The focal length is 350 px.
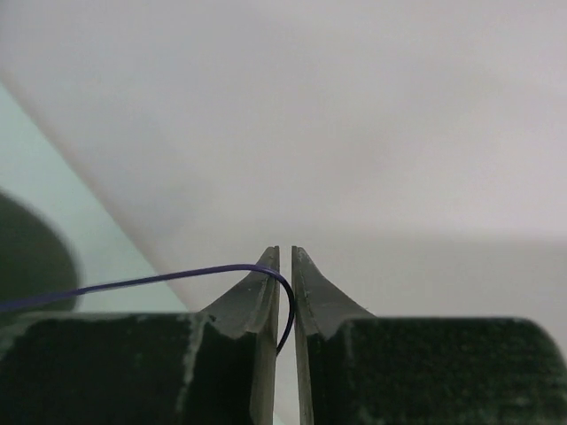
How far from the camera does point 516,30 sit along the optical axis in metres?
0.418

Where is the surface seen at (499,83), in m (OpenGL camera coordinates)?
(0.265, 0.154, -0.434)

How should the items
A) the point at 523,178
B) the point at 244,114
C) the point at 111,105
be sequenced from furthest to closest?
the point at 111,105
the point at 244,114
the point at 523,178

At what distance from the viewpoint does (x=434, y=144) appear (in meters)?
0.469

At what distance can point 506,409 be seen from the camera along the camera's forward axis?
30 millimetres

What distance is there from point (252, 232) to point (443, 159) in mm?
304

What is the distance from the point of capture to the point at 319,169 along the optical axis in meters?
0.518

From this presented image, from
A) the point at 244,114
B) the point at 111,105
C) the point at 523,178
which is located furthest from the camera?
the point at 111,105

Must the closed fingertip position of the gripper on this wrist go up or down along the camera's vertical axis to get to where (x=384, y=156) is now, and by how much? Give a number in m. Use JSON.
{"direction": "up", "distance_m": 0.088}

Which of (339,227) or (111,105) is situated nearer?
(339,227)

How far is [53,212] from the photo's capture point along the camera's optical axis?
1.775 ft

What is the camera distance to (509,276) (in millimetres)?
482

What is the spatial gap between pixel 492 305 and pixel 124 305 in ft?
1.797

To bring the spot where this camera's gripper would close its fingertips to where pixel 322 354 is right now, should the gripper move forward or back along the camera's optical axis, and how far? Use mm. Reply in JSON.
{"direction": "back", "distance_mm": 101}

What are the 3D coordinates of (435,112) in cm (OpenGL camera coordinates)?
(19.5, 12.4, -46.0)

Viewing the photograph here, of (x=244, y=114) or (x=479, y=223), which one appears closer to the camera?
(x=479, y=223)

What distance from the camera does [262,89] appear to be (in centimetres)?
51.4

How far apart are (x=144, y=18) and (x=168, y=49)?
0.060 metres

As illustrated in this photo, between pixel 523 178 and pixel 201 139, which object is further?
pixel 201 139

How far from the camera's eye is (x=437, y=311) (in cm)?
52.0

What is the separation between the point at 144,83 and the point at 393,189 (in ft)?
1.387

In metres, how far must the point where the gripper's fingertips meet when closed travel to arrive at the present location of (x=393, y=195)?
0.383

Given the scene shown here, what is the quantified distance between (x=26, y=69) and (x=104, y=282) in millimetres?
408

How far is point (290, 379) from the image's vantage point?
0.615m

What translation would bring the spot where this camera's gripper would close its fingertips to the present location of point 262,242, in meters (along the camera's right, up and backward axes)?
(-0.039, -0.039, -0.418)

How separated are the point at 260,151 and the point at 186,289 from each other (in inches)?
11.24

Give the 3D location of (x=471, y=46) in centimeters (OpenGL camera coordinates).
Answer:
(23.0, 20.0, -43.4)
